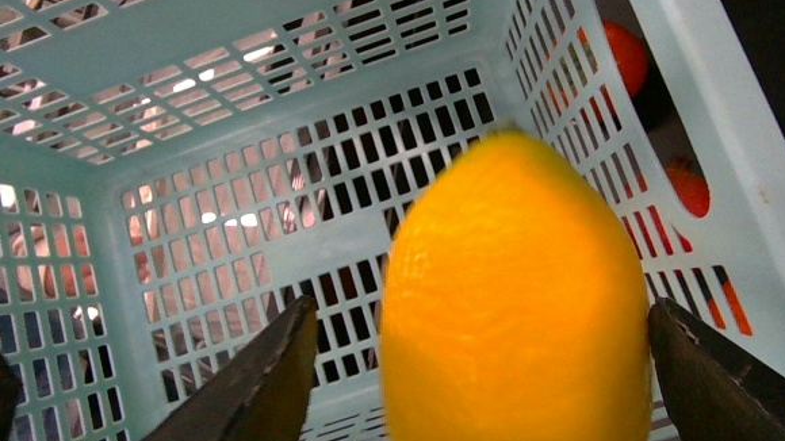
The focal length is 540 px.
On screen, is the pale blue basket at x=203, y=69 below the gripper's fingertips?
No.

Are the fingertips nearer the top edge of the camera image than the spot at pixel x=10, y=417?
Yes.

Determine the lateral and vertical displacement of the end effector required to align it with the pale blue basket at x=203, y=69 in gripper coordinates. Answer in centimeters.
Left 14.3 centimeters, down 2.3 centimeters.

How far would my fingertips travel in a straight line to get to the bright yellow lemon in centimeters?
1.2 centimeters.

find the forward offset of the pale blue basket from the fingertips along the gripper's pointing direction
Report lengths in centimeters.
23.3 centimeters.

